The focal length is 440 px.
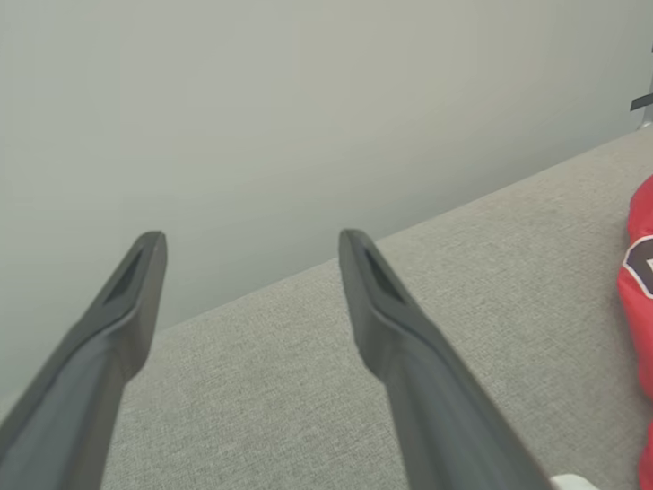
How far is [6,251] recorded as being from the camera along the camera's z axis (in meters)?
0.466

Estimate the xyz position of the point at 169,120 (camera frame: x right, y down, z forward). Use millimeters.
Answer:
(-180, -145, 476)

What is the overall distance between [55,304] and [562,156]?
81.8cm

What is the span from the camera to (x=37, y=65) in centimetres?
38.6

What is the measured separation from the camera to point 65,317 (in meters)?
0.543

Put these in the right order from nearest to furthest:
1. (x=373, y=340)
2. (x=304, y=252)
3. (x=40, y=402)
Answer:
(x=40, y=402) < (x=373, y=340) < (x=304, y=252)

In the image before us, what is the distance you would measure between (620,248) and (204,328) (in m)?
0.342

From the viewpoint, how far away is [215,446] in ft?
0.897

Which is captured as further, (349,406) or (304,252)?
(304,252)

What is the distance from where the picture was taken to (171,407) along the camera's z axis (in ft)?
0.985

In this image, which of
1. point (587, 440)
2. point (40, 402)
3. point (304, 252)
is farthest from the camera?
point (304, 252)

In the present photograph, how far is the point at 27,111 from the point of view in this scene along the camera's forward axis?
1.321 ft

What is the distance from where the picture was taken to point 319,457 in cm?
26.4

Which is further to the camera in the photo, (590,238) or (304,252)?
(304,252)

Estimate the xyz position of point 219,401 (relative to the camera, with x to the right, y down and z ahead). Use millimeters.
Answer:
(-74, 108, 300)

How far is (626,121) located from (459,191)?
33.4cm

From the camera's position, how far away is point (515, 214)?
46.4cm

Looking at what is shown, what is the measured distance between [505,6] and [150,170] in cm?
50.5

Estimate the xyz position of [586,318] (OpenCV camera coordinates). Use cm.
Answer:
(17.0, 4.8, 33.2)

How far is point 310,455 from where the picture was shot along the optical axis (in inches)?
10.44

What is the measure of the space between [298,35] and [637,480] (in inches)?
18.53

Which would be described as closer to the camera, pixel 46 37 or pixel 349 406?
pixel 349 406

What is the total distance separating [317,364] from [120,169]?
33.2 cm
